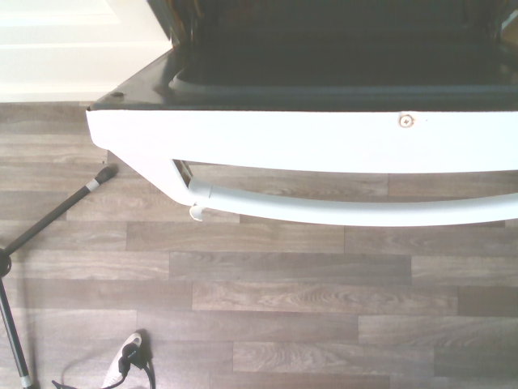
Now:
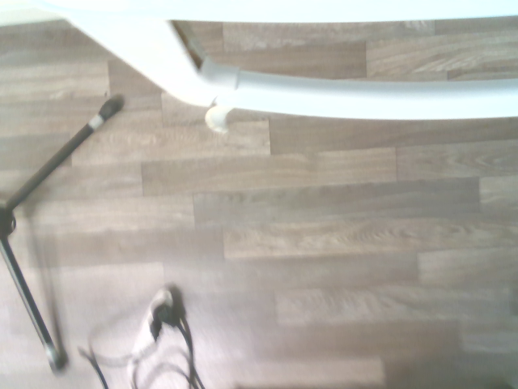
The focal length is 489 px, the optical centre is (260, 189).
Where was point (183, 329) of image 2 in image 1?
[148, 371]
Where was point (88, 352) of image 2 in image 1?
[60, 387]
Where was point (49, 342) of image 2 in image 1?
[26, 375]
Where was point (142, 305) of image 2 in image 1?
[115, 347]
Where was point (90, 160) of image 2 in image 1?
[83, 215]
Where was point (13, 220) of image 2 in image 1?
[9, 263]
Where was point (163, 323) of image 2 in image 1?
[132, 365]
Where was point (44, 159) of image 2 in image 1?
[43, 212]
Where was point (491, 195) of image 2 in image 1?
[420, 270]
